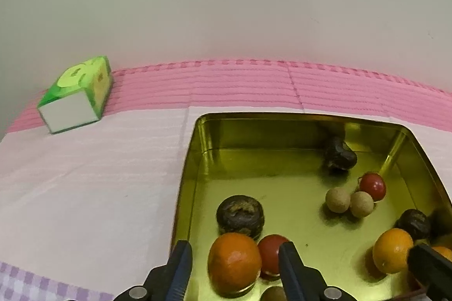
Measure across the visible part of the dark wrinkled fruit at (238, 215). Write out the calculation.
Real size ≈ 3.8 cm
Edge pixels: (216, 211), (264, 220)
Apparent size = sqrt((264 - 216)^2 + (220 - 211)^2) = 49 px
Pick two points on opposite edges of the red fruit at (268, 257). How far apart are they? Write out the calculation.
Real size ≈ 3.2 cm
Edge pixels: (263, 276), (275, 234)
Apparent size = sqrt((275 - 263)^2 + (276 - 234)^2) = 44 px
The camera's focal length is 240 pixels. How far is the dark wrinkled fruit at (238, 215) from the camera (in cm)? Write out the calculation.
Depth = focal length * real size / apparent size = 240 * 3.8 / 49 = 18.6 cm
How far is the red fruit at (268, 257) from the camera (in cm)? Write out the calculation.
Depth = focal length * real size / apparent size = 240 * 3.2 / 44 = 17.5 cm
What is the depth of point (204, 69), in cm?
38.5
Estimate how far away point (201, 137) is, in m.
0.230
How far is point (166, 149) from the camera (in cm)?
26.5
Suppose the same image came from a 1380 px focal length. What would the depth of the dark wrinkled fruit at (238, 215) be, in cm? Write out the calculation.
Depth = focal length * real size / apparent size = 1380 * 3.8 / 49 = 107.0 cm
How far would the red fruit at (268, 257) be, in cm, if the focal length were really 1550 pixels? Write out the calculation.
Depth = focal length * real size / apparent size = 1550 * 3.2 / 44 = 112.7 cm
